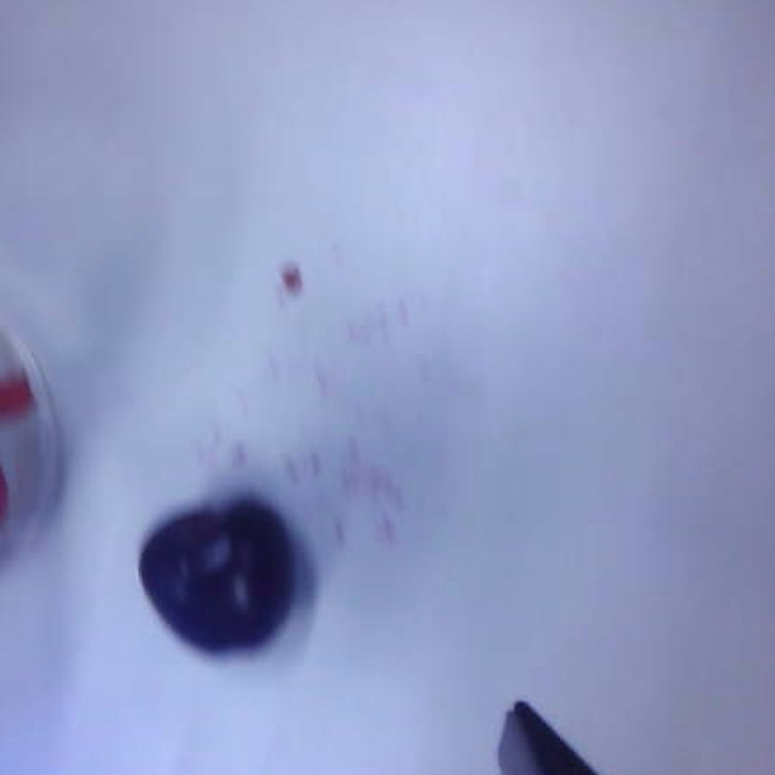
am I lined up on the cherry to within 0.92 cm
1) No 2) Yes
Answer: 1
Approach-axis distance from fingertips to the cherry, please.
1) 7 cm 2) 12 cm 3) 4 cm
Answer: 3
